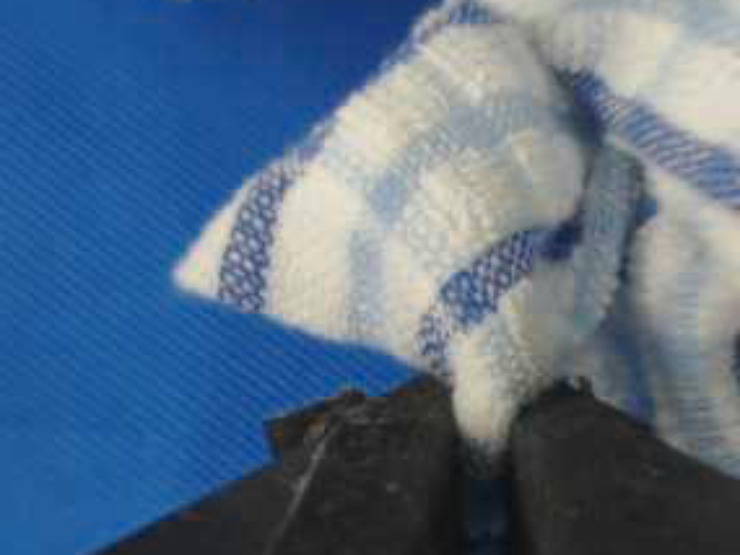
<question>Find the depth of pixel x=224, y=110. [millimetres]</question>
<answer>Estimated at 222 millimetres.</answer>
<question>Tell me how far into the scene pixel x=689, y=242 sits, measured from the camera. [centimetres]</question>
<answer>It's about 15.9 centimetres away.</answer>
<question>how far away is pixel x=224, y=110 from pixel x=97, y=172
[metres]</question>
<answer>My estimate is 0.018 metres.</answer>
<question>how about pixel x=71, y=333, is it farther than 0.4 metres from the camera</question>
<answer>nope</answer>
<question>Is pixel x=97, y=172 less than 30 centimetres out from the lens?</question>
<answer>yep</answer>
